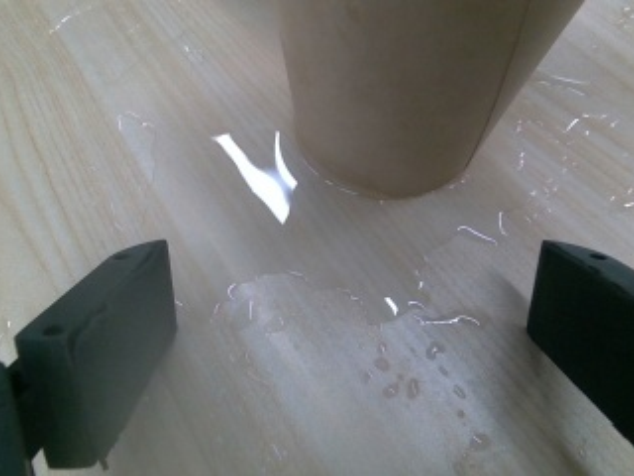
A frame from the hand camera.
Estimate how far from the lens the surface at (167, 70) is. [centimeters] Just the number.
Answer: 14.4
Which one is more distant from the lens: the surface at (571, 48) or the surface at (468, 32)?
Answer: surface at (571, 48)
Could you estimate how far the surface at (417, 88) is from the camera, in centimeters? Just the number.
Answer: 8.0
What's the distance from my viewpoint to the surface at (623, 177), in centimeters? Just the number.
Answer: 12.4
